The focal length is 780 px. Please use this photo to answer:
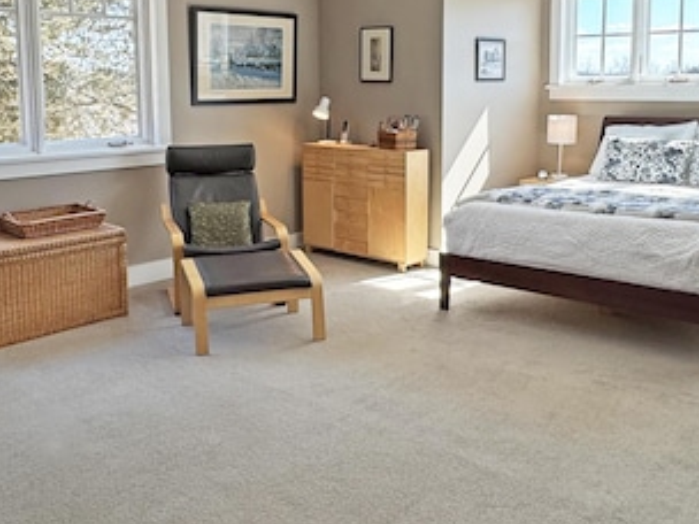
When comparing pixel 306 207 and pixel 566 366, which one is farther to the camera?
pixel 306 207

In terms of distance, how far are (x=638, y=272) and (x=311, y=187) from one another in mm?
2886

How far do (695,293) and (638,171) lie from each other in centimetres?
189

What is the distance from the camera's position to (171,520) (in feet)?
8.51

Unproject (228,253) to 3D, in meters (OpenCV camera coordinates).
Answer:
(-0.70, -0.06, 4.56)

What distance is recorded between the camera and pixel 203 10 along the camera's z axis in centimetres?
542

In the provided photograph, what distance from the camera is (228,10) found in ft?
18.3

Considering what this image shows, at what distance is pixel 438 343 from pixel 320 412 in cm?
104

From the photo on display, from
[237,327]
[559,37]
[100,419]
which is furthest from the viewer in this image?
[559,37]

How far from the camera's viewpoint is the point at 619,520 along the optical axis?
2572mm

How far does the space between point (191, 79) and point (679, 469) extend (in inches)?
158

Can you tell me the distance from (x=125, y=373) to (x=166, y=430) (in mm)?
715

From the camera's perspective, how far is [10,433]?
3.20 metres

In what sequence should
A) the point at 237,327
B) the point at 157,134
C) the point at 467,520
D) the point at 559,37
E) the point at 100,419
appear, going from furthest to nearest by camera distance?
the point at 559,37 → the point at 157,134 → the point at 237,327 → the point at 100,419 → the point at 467,520

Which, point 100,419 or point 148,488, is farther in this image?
point 100,419

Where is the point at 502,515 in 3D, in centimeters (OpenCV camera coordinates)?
(49, 80, 260)

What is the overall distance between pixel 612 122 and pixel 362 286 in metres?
2.48

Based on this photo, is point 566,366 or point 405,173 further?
point 405,173

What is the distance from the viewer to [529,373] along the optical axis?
3.79 m

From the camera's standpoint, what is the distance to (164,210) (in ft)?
15.6

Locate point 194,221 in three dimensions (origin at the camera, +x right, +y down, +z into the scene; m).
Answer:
(-0.96, -0.26, 4.82)

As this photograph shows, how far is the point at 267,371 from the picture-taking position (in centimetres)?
383

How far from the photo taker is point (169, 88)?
209 inches
